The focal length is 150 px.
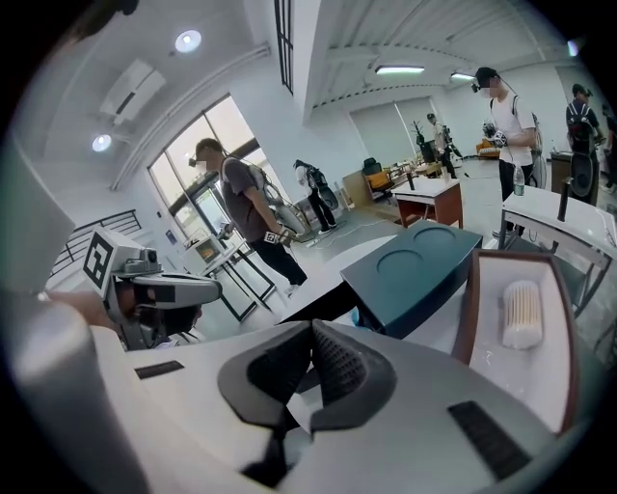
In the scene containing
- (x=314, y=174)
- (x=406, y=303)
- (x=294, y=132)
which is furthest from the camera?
(x=294, y=132)

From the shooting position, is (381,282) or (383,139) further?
(383,139)

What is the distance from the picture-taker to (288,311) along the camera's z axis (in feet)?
1.234

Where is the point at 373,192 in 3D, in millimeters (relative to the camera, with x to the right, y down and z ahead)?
(1702, -1575, 3763)

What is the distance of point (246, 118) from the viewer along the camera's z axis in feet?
9.712

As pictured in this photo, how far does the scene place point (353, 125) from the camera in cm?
334.0

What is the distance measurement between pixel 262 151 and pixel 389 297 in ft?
15.096

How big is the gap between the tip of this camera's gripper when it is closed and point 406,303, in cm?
14.9

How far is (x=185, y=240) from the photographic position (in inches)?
154.61

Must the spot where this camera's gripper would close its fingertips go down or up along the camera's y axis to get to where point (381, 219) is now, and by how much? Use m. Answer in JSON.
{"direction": "up", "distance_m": 0.548}

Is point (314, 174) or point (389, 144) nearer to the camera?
point (314, 174)

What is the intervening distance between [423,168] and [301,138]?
3592 millimetres

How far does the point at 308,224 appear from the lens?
3587mm

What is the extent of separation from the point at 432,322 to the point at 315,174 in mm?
2863

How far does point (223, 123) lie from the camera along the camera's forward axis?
10.140 ft

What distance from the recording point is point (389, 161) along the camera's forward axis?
389.4 cm

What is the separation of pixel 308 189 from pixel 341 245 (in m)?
1.327

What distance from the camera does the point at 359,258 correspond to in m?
0.423

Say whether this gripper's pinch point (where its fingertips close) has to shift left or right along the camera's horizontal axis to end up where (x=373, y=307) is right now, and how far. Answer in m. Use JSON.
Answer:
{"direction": "right", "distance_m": 0.095}

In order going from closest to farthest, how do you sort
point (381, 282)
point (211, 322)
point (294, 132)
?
1. point (381, 282)
2. point (211, 322)
3. point (294, 132)

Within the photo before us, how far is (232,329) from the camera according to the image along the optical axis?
1652mm

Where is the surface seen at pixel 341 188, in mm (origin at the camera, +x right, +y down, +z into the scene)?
(810, -1673, 3847)

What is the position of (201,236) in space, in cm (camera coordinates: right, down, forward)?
(-359.1, -38.9, 404.3)

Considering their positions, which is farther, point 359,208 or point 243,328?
point 359,208

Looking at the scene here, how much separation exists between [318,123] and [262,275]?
13.198 feet

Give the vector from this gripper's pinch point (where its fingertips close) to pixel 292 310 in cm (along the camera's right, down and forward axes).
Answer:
(-4.6, 11.1, 26.5)

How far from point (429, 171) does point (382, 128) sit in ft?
6.364
